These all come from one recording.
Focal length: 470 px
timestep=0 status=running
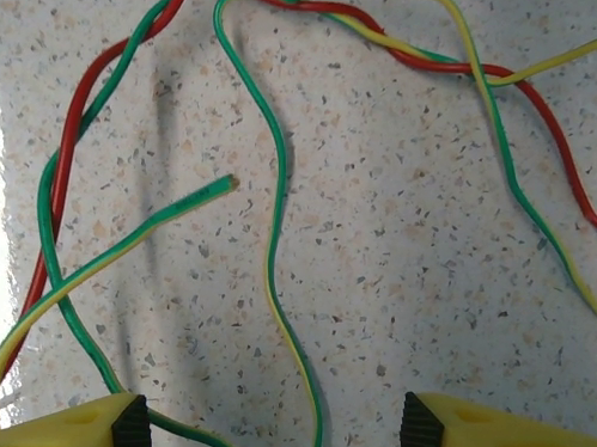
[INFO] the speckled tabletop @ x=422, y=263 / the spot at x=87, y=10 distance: 137 mm
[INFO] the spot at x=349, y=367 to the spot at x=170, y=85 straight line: 108 mm
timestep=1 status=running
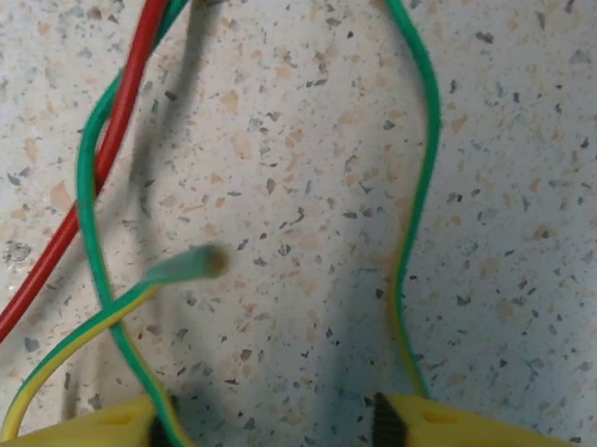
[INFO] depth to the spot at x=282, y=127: 96 mm
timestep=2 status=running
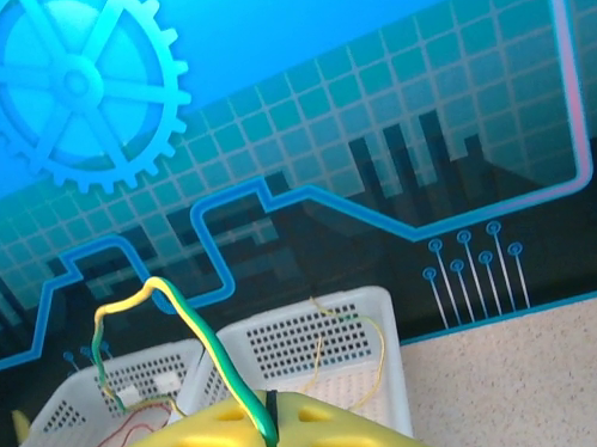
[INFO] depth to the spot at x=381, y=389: 594 mm
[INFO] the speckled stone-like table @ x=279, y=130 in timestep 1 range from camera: 96 mm
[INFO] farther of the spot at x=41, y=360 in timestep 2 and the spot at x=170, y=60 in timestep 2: the spot at x=41, y=360 in timestep 2
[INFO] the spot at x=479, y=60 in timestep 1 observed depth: 105 mm
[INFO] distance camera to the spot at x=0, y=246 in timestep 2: 673 mm
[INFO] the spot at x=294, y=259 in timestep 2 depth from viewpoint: 645 mm
